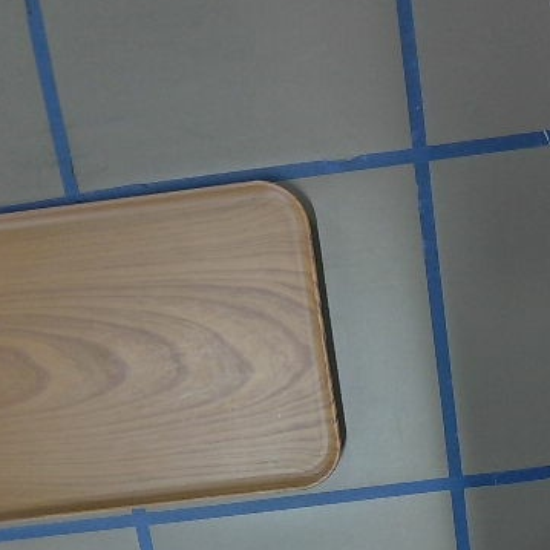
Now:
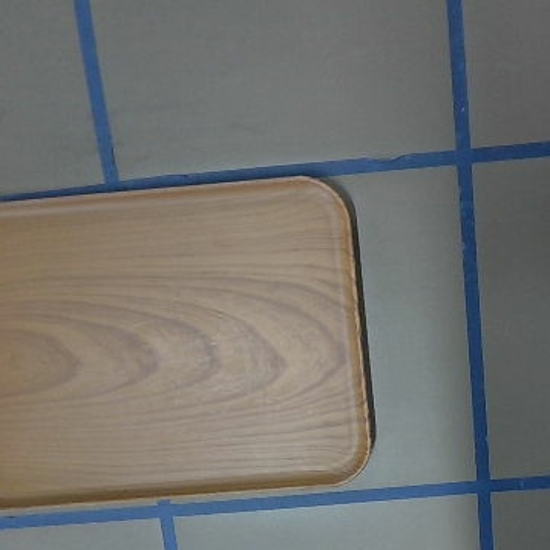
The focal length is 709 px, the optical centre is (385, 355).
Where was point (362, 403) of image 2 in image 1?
[330, 404]
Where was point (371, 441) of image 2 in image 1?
[341, 442]
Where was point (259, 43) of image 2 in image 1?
[211, 50]
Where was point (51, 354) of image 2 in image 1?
[20, 368]
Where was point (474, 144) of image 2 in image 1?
[430, 142]
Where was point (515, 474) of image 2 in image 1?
[488, 469]
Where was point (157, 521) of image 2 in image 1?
[133, 530]
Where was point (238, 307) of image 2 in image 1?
[203, 313]
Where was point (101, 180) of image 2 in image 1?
[62, 192]
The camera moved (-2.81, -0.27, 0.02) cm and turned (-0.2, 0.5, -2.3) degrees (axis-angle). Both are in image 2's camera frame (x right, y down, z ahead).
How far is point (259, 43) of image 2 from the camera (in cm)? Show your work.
Match in image 1: (211, 50)
Lens distortion: small
Corrected for the turn = (211, 50) rotated by (0.2, -0.5, 2.3) degrees = (217, 40)
Shift in x = 217 - 259 = -42 px
Pixels from centre = 217 - 385 = -168 px
Depth = (focal length * move right - pixels from centre * move ahead) / shift = (709 * (-2.81) - (-168) * 0.02) / (-42) = (-1992.29 - (-3.36)) / (-42) = -1988.93 / (-42) = 47.4 cm
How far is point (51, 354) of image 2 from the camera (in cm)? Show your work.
Match in image 1: (20, 368)
Lens distortion: small
Corrected for the turn = (20, 368) rotated by (0.2, -0.5, 2.3) degrees = (12, 351)
Shift in x = 12 - 51 = -39 px
Pixels from centre = 12 - 385 = -373 px
Depth = (focal length * move right - pixels from centre * move ahead) / shift = (709 * (-2.81) - (-373) * 0.02) / (-39) = (-1992.29 - (-7.46)) / (-39) = -1984.83 / (-39) = 50.9 cm
